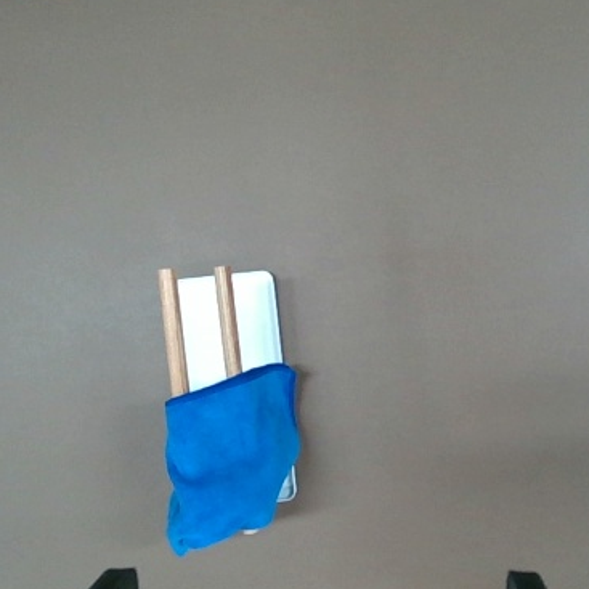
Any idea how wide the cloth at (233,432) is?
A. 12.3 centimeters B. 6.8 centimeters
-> A. 12.3 centimeters
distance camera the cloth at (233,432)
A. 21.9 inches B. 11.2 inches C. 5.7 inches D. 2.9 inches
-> A. 21.9 inches
